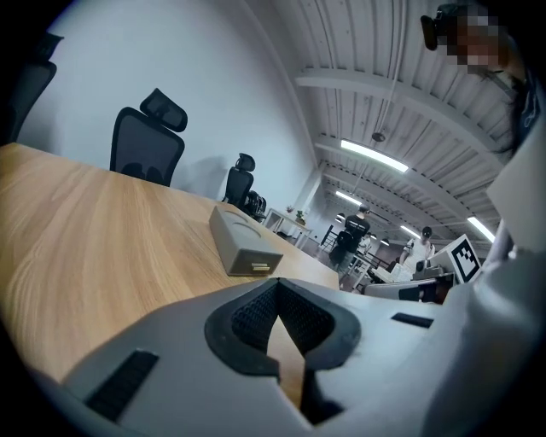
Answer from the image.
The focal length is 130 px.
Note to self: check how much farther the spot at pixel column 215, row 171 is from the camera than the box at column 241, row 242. The gap is 1.20 metres.
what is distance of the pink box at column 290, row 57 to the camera There isn't a pink box in this view.
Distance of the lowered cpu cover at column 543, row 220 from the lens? I can't spot any lowered cpu cover.
